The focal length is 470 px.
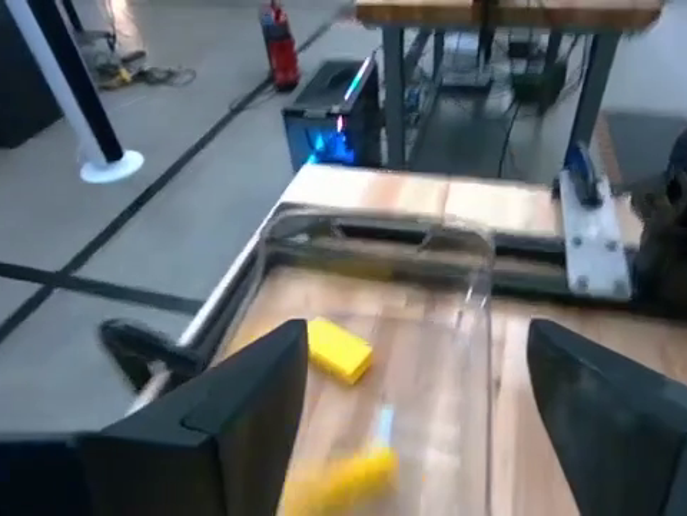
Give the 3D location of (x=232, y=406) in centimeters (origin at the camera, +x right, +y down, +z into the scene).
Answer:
(-1.5, 2.1, 6.7)

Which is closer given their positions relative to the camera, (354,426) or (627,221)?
(354,426)

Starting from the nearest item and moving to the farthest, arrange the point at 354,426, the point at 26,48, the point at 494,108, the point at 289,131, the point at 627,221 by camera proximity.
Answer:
1. the point at 354,426
2. the point at 627,221
3. the point at 289,131
4. the point at 494,108
5. the point at 26,48

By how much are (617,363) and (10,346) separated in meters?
1.93

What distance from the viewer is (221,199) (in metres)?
2.14

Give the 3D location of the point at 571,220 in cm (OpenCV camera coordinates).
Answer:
(22.8, -3.8, 44.6)

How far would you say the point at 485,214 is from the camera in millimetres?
491

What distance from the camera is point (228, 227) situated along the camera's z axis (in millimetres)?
1967

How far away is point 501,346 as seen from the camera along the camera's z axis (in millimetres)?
373

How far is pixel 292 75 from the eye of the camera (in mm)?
2989

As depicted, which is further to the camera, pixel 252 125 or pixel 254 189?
pixel 252 125

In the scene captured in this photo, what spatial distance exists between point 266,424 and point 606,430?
0.185ft

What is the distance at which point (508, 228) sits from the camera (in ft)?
1.54

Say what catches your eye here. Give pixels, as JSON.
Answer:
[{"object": "clear tray", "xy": [470, 273]}]

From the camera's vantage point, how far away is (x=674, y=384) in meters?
0.07

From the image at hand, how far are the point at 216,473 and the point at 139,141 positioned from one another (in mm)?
2894

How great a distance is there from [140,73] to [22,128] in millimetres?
932

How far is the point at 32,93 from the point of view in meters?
2.73
